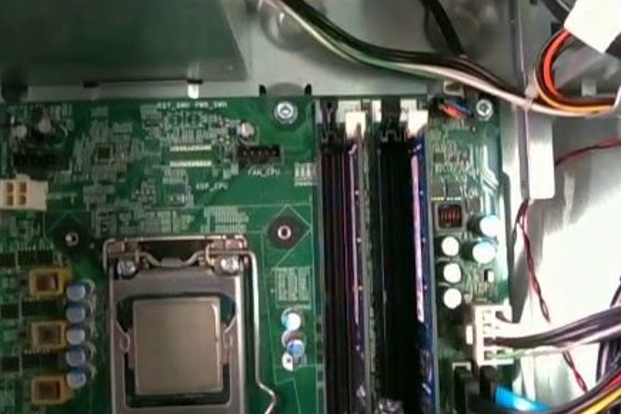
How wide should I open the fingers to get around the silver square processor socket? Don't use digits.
Three centimetres.
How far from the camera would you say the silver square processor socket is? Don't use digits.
Nineteen centimetres.
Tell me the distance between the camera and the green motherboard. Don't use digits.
Twenty centimetres.
